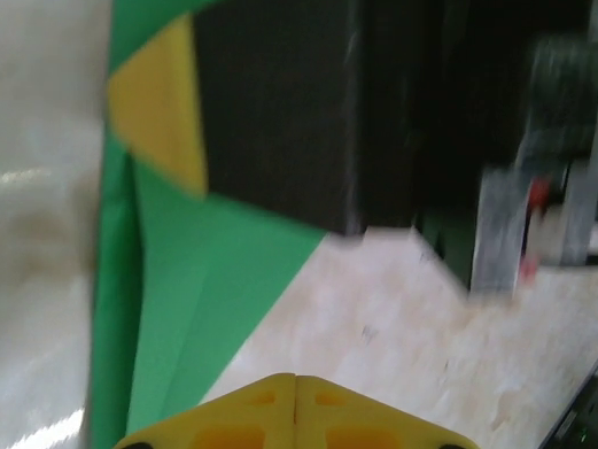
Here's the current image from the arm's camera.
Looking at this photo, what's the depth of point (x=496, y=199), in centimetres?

7.2 cm or so.

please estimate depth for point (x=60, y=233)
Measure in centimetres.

Roughly 11.4 cm from the viewpoint.

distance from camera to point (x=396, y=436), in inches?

The camera is 2.7 in from point (x=396, y=436).

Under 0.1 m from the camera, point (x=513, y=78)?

Yes.

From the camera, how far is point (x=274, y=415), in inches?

Estimated at 2.8 in.

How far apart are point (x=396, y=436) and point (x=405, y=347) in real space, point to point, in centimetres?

Roughly 16.6 cm in a straight line.

